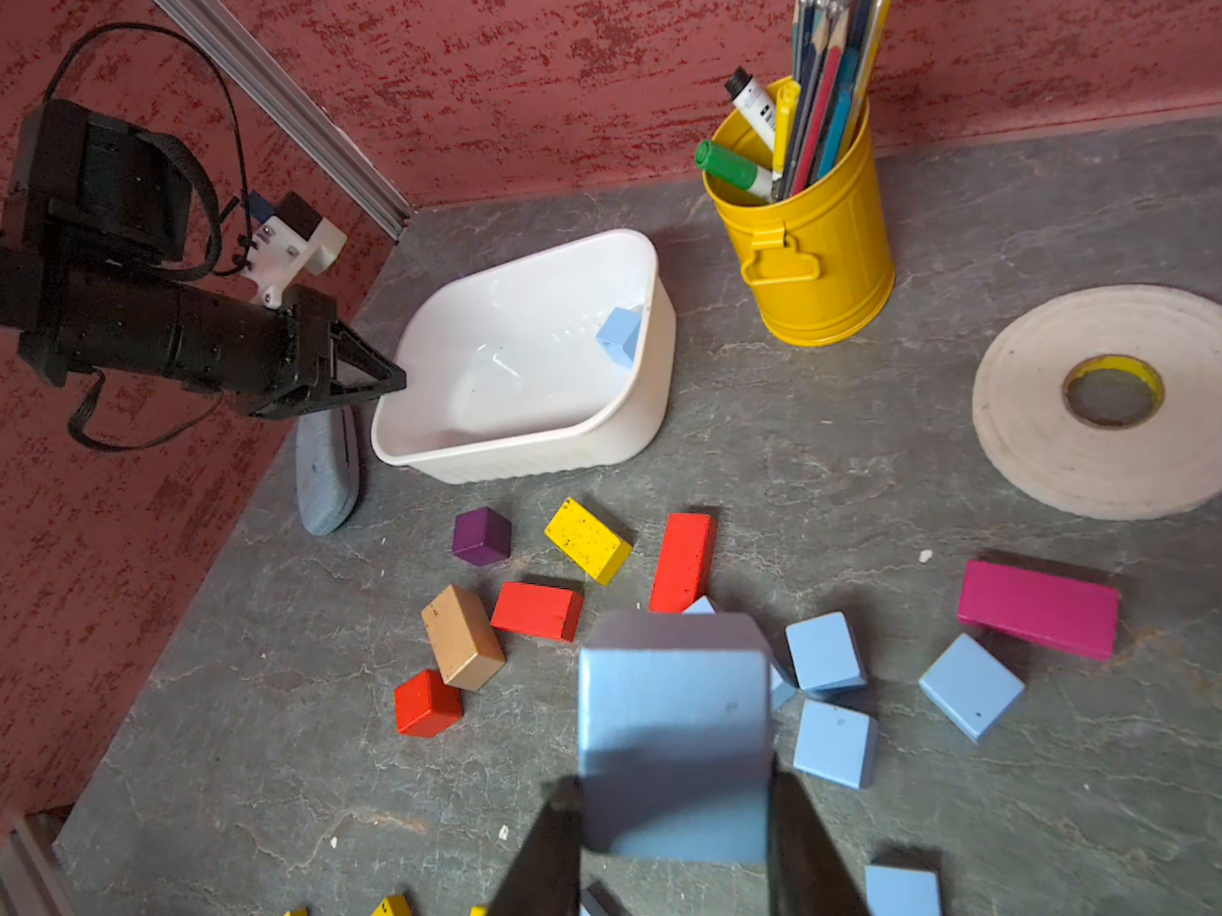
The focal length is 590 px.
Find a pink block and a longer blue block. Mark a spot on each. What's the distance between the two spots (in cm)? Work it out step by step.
Pink block: at (1054, 611), depth ≈ 26.1 cm
Longer blue block: at (672, 673), depth ≈ 9.2 cm
Difference in the image plane ≈ 17.5 cm
Depth difference = 26.1 - 9.2 = 16.9 cm
Total distance = √(difference in the image plane² + depth difference²) = √(17.5² + 16.9²) = 24.3 cm
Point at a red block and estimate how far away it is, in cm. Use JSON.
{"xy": [539, 611], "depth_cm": 38.3}
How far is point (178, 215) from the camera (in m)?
0.345
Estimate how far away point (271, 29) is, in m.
0.593
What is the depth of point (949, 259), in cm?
37.4
